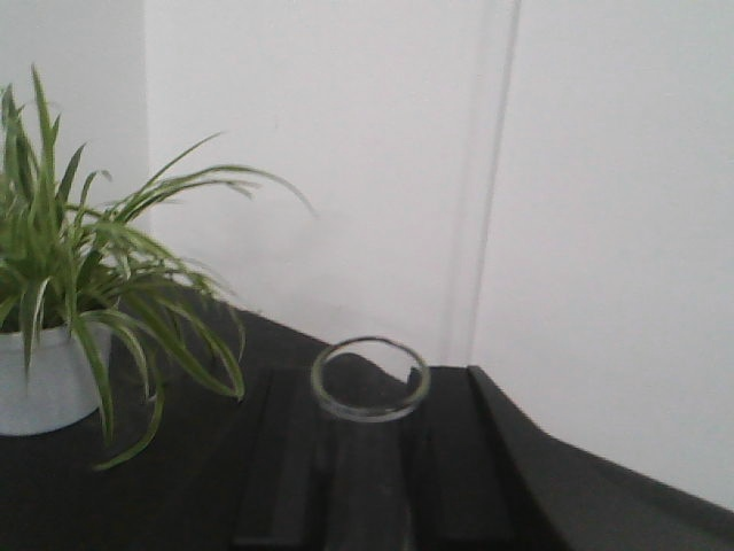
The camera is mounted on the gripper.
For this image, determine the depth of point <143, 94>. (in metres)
approx. 1.108 metres
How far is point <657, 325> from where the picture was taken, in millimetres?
approx. 619 millimetres
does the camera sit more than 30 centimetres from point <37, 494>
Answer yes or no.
yes
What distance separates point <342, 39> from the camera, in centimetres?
approx. 80.5 centimetres
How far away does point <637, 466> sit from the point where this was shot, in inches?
approx. 25.9 inches
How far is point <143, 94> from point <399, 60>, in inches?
approx. 23.5 inches
